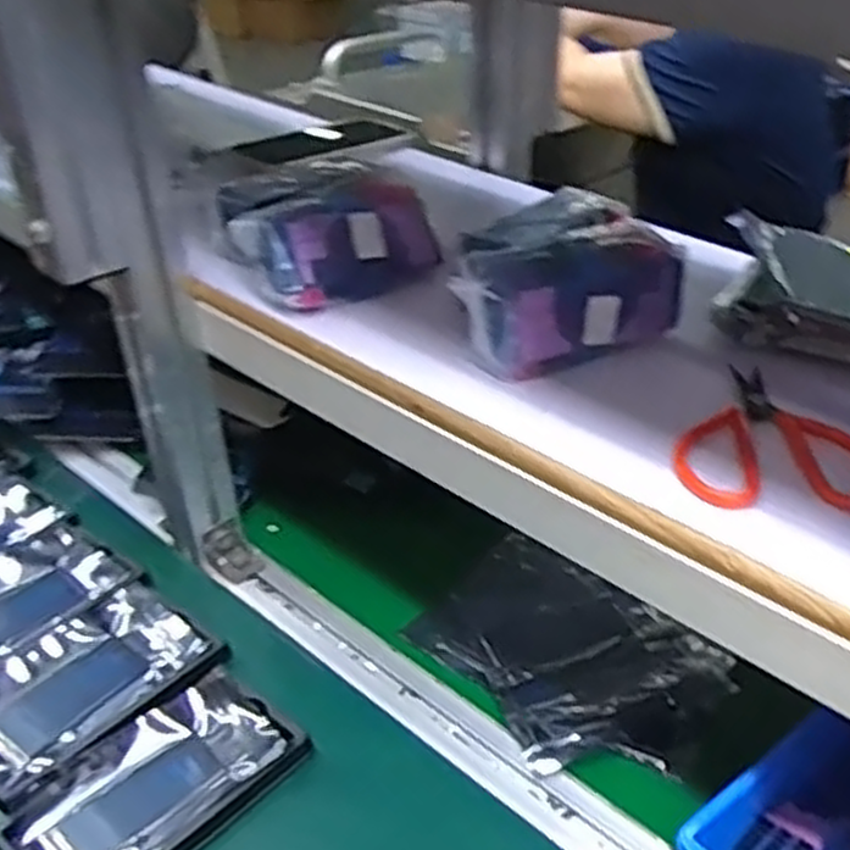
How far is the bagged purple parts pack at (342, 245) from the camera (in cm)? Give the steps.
Edges: (222, 251), (422, 201)
Real size ~ 13.9 cm
Apparent size = sqrt((422 - 222)**2 + (251 - 201)**2) = 206 px
Focal length ~ 960 px
Distance from the camera = focal length * real size / apparent size = 960 * 13.9 / 206 = 64.8 cm
